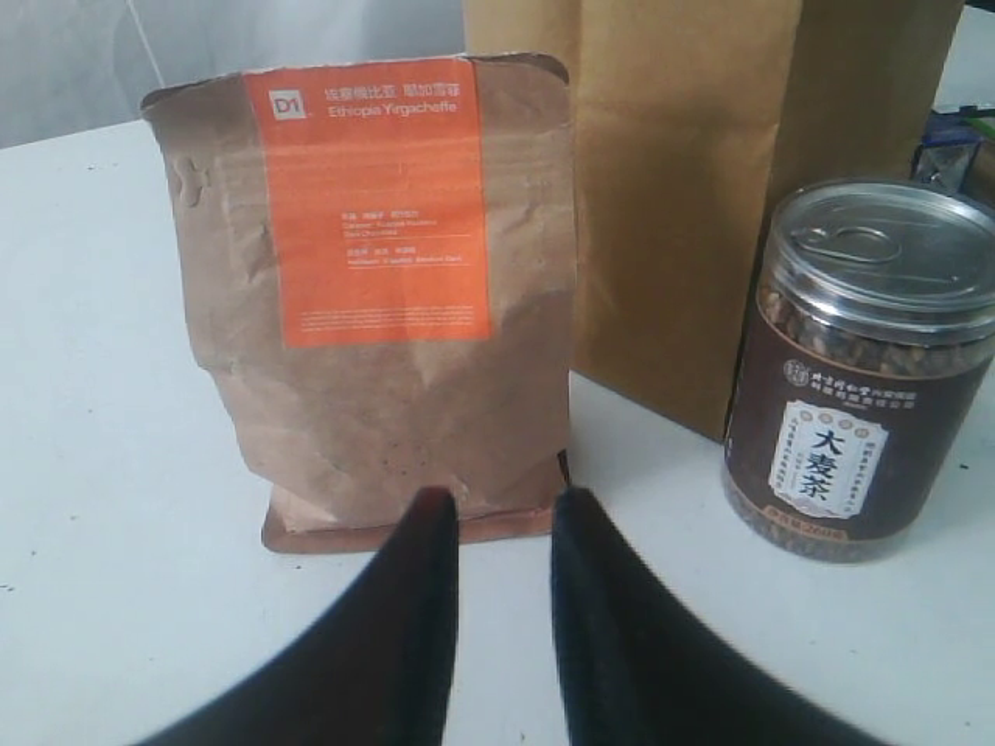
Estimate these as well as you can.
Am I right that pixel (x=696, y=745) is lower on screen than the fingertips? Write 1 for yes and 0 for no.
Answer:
1
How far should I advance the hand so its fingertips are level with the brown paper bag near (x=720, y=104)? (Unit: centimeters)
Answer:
roughly 16.1 centimeters
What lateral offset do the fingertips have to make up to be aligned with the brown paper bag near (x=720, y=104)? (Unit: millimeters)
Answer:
right by 72 millimeters
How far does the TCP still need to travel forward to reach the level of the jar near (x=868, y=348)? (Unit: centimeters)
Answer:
roughly 10.9 centimeters
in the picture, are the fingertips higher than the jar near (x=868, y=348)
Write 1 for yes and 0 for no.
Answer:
0
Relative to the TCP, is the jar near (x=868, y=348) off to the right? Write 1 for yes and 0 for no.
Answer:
1
